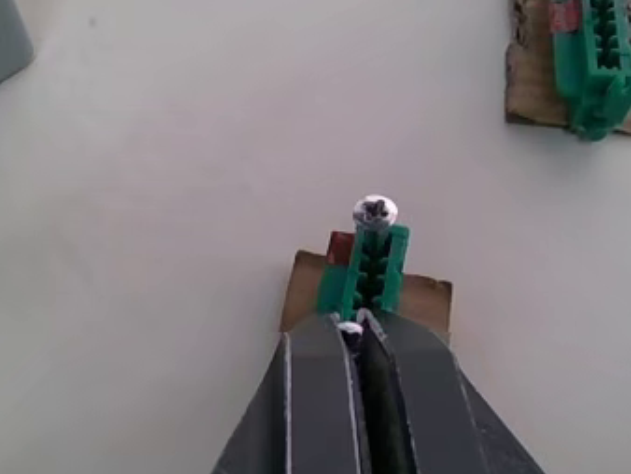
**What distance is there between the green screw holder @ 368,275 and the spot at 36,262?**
0.061 m

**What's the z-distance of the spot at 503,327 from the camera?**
0.125 m

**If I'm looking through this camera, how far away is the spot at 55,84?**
0.149 m

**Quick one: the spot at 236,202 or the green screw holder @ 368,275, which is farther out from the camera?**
The spot at 236,202

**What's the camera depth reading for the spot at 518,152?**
0.143 m

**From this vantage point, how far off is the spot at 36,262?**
0.130 m

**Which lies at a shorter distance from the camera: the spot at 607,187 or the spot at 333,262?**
The spot at 333,262

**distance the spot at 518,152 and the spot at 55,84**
0.092 m

